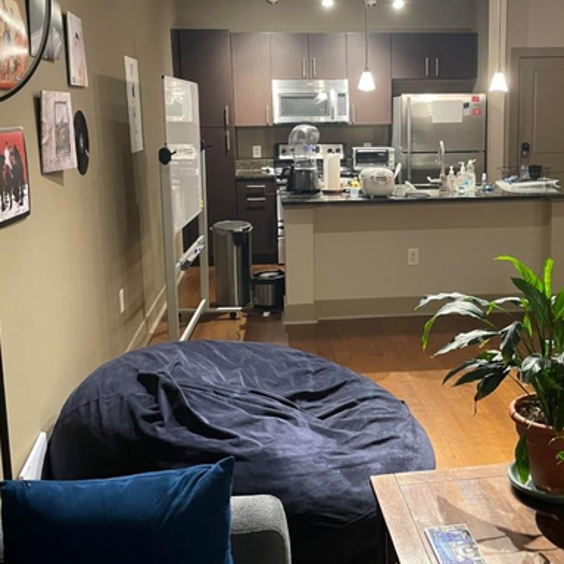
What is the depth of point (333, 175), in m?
5.602
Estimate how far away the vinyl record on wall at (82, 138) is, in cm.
366.4
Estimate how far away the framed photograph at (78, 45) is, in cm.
359.8
